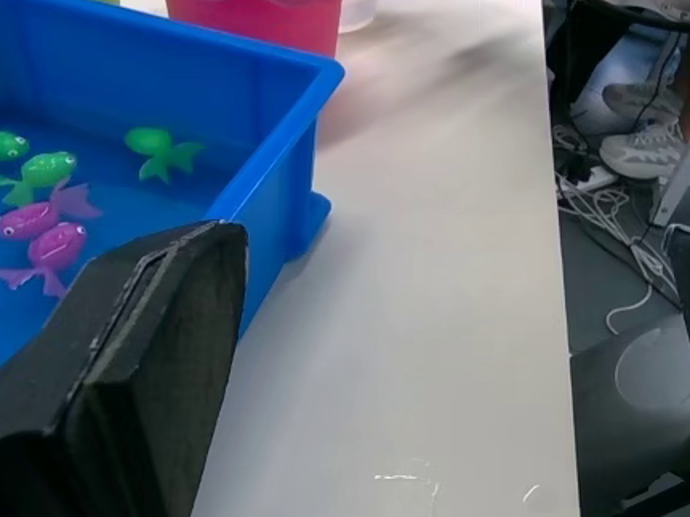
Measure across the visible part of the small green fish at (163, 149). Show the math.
Actual size ≈ 2.2 cm
Edge pixels: (160, 177), (166, 131)
Size in pixels = √((166 − 160)² + (177 − 131)²) = 46 px
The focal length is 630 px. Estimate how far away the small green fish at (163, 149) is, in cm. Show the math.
Distance from the camera = focal length × actual size / size in pixels = 630 × 2.2 / 46 = 30.1 cm
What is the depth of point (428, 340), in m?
0.276
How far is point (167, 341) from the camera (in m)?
0.065
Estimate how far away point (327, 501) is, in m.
0.221
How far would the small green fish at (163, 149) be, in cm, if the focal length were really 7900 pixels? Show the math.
Distance from the camera = focal length × actual size / size in pixels = 7900 × 2.2 / 46 = 377.8 cm
